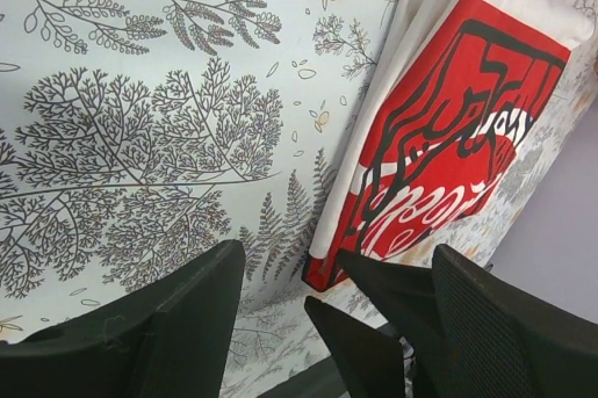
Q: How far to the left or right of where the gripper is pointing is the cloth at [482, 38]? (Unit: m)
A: 0.082 right
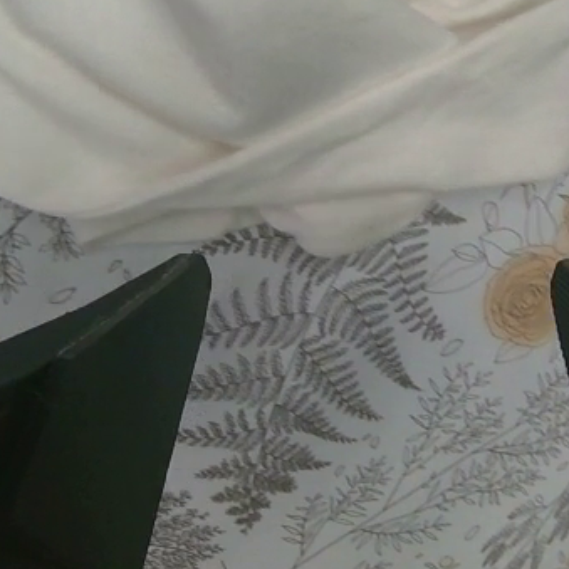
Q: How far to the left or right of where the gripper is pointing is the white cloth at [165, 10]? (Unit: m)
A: 0.045 left
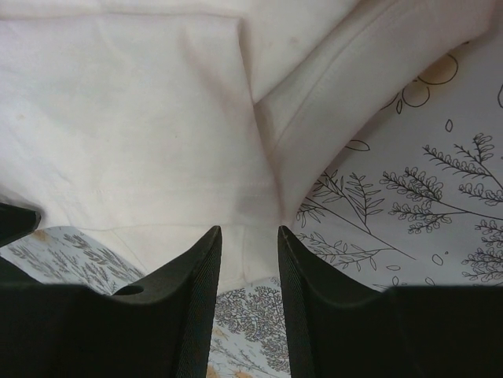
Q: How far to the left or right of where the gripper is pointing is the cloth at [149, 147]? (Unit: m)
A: 0.051 left
